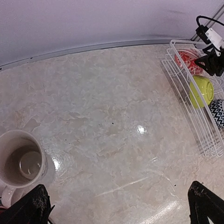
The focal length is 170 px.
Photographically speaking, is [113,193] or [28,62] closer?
[113,193]

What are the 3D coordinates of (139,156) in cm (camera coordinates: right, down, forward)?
(7.2, 11.8, 41.7)

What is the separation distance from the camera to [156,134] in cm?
45.7

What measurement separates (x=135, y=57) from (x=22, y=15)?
389 millimetres

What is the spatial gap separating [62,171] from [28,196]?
0.300 meters

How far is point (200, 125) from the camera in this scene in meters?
0.516

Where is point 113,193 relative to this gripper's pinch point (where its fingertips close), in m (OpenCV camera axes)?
(0.000, 0.144, 0.269)

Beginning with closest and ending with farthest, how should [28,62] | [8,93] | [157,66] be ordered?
[8,93] → [28,62] → [157,66]

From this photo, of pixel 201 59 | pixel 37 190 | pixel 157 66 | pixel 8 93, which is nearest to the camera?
pixel 37 190

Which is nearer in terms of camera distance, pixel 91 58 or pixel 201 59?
pixel 201 59

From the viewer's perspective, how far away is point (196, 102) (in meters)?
0.457

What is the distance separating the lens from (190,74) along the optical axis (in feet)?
1.442

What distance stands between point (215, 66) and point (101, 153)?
389 millimetres

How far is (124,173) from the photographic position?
0.389m

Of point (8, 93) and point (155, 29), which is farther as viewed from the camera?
point (155, 29)

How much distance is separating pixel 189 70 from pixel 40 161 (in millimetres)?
494

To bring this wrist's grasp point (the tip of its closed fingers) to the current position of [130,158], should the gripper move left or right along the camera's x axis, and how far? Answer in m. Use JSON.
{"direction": "right", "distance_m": 0.043}

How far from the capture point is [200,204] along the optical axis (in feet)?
0.247

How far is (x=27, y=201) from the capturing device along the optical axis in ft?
0.234

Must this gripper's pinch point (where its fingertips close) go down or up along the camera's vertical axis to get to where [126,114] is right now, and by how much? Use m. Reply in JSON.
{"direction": "up", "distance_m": 0.045}

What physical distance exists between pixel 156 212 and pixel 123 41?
0.574 m

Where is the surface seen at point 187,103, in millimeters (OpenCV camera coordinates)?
(266, -29, 538)

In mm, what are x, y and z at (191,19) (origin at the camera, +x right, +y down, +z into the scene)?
(354, -413, 594)

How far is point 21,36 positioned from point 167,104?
1.597 ft

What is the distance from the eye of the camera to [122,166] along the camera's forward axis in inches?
15.56

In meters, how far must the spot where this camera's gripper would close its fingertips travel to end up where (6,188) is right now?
0.216

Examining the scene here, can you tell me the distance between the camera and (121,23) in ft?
1.644
